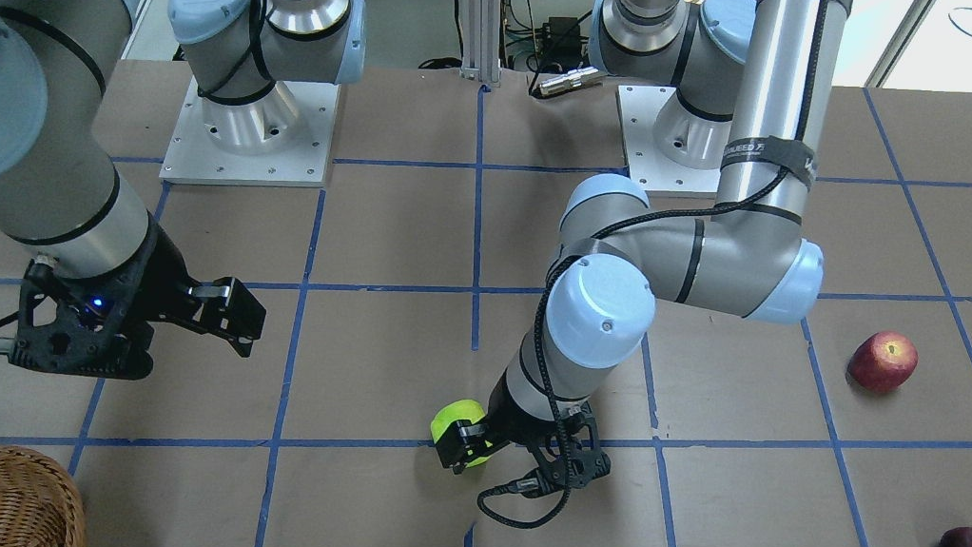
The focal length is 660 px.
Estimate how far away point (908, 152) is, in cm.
115.8
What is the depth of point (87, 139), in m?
0.39
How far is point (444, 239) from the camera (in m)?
1.01
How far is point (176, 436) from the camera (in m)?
0.84
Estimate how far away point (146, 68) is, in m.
1.17
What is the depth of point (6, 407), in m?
0.85
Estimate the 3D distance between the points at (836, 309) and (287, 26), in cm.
86.5
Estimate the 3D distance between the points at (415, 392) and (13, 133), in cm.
59.0
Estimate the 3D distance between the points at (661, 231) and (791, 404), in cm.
46.5
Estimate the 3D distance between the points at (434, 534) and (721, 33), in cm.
77.2
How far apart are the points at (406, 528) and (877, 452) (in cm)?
61.6
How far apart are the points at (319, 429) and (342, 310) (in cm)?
18.1
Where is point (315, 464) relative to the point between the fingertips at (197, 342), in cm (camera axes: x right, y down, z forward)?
3.6, 15.2, 22.5
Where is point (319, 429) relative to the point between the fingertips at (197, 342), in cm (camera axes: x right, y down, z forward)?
3.3, 11.1, 25.1
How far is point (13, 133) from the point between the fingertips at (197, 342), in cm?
29.3
